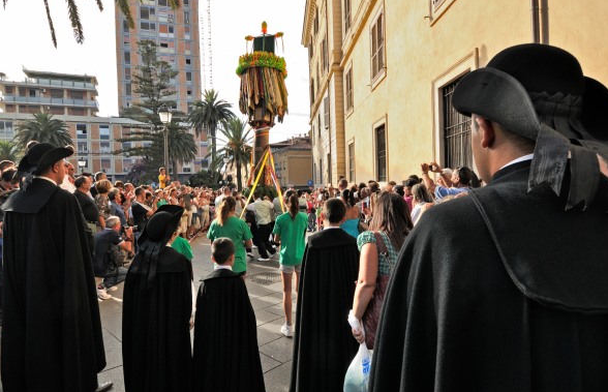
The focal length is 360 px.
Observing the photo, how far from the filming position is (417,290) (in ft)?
3.44

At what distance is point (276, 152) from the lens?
61.0 meters

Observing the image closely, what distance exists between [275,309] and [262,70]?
8095 millimetres

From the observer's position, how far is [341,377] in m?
2.94

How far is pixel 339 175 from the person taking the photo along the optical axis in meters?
19.3

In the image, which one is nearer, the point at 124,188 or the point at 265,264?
the point at 265,264

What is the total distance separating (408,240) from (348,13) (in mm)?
18760

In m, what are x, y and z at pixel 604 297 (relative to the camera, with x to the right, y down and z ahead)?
(0.71, 0.24, 0.90)

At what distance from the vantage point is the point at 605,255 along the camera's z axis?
3.03ft

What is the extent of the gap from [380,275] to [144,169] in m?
45.9

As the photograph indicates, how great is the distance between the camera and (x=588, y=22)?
4.87 m

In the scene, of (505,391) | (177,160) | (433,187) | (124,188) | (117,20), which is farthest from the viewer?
(117,20)

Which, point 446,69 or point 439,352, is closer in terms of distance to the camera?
point 439,352

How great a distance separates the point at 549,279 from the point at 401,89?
1042cm

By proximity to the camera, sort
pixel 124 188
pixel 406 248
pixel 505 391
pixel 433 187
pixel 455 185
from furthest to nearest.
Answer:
1. pixel 124 188
2. pixel 433 187
3. pixel 455 185
4. pixel 406 248
5. pixel 505 391

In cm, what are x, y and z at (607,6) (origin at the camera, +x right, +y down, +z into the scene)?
(359, -224, 457)

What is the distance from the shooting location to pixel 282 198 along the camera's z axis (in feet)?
30.8

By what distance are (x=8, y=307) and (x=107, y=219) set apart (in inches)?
185

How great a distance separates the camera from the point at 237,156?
3941 centimetres

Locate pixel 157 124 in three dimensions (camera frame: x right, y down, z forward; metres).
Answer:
(-16.52, -8.02, 40.50)

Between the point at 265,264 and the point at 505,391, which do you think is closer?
the point at 505,391

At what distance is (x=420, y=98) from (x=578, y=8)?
14.4 feet

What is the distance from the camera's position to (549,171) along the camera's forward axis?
3.06ft
